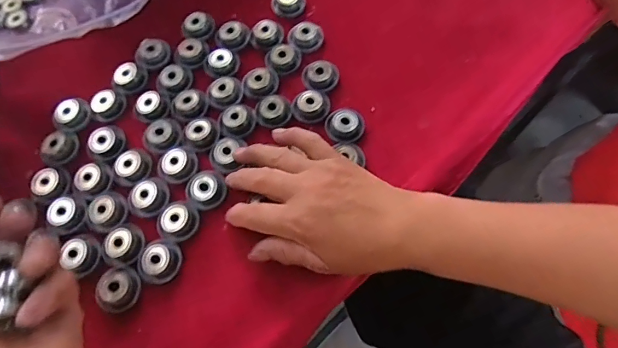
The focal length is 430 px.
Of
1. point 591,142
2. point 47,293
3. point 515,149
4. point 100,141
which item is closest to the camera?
point 47,293

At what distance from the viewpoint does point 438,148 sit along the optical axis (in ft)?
1.185

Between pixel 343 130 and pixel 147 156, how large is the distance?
172 millimetres

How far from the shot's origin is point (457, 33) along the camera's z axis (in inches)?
16.33

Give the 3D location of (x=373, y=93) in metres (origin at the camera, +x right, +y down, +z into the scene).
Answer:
(0.060, -0.074, 0.395)

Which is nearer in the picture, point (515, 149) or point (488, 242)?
point (488, 242)

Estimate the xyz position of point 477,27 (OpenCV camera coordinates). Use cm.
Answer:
(16.2, -14.1, 41.1)

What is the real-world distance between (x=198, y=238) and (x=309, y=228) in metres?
0.106

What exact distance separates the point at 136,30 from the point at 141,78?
0.221 ft

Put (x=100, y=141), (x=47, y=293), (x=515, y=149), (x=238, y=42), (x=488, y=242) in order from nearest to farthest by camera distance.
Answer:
(x=47, y=293)
(x=488, y=242)
(x=100, y=141)
(x=238, y=42)
(x=515, y=149)

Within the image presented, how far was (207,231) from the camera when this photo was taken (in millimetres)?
348

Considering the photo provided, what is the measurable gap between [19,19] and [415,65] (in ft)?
1.373

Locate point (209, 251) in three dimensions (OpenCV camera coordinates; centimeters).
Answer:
(-7.9, 6.2, 34.0)

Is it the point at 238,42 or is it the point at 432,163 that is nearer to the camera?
the point at 432,163

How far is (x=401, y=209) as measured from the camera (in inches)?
11.65

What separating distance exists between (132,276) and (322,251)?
0.155m

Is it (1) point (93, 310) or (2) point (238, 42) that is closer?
(1) point (93, 310)

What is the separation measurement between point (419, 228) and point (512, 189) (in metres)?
0.521

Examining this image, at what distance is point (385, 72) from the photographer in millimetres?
407

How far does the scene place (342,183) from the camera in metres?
0.305

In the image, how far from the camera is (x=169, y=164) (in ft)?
1.200

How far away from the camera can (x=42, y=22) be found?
457mm

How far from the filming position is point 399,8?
43.6 cm
